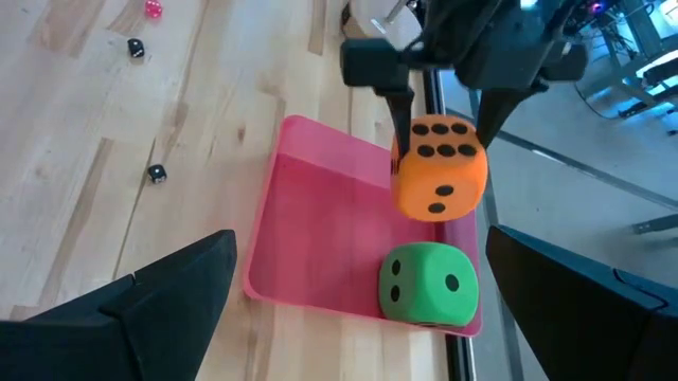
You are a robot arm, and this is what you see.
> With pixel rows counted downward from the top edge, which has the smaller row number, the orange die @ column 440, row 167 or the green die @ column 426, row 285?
the orange die
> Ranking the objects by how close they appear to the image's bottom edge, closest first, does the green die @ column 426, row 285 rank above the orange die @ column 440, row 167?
yes
